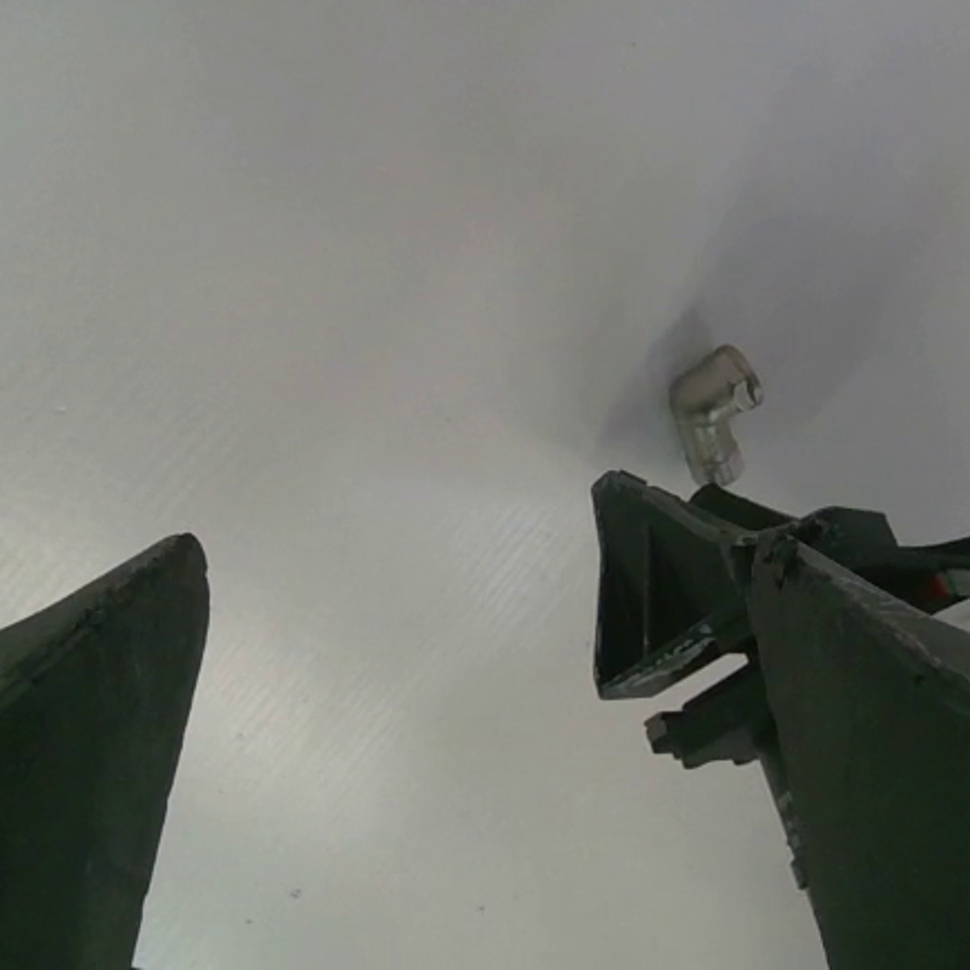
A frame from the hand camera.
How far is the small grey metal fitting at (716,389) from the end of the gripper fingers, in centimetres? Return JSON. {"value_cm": 22.0}
